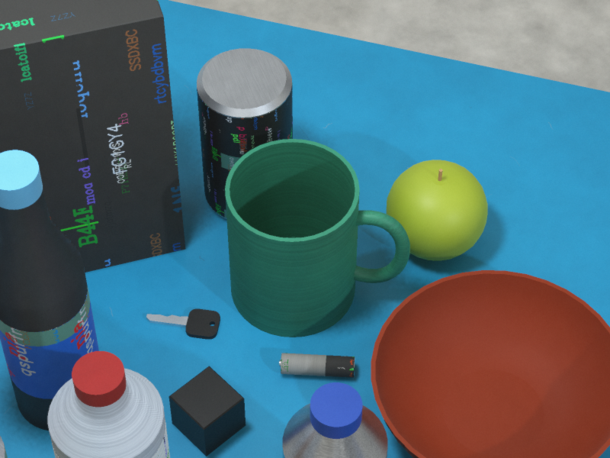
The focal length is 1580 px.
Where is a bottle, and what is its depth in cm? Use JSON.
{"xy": [38, 291], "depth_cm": 93.7}
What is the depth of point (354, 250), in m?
1.07
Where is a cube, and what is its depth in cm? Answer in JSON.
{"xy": [207, 411], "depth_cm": 101.9}
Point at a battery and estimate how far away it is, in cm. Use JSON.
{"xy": [317, 365], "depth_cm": 106.7}
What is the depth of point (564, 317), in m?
1.07
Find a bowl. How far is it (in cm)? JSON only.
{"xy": [494, 370], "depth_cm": 107.6}
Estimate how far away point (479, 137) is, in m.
1.22
